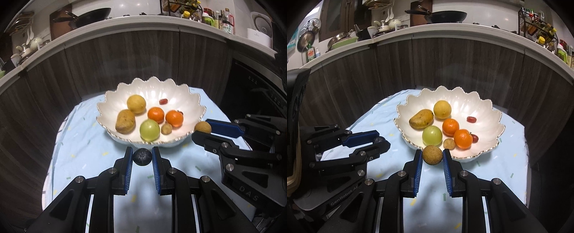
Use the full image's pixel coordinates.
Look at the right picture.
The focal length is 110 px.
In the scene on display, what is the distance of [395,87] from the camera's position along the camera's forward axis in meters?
0.788

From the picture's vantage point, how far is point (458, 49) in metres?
0.429

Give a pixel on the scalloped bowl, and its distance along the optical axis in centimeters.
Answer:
[488,111], 30.0 centimeters

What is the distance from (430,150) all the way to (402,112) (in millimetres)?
203

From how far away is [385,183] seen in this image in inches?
2.72

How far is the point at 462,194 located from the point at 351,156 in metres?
0.112

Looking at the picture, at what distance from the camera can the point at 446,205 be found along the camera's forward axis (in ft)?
0.524

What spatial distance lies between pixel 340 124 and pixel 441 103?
759 mm

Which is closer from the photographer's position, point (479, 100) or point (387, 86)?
point (479, 100)

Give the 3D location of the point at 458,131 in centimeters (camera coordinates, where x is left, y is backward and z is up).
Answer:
(-6.1, -24.6, -1.9)

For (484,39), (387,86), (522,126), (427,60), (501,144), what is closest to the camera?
(501,144)

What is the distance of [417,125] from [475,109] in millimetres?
192

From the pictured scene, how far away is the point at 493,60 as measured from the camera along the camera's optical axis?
1.249 feet

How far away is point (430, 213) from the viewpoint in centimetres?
14.9

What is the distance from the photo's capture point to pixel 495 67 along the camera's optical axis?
39.7 cm

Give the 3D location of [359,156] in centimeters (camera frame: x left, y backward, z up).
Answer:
(7.5, -9.2, -3.4)

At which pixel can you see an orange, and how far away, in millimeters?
(463, 138), 235 millimeters

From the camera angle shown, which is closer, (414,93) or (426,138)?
(426,138)

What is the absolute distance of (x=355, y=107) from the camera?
0.694m
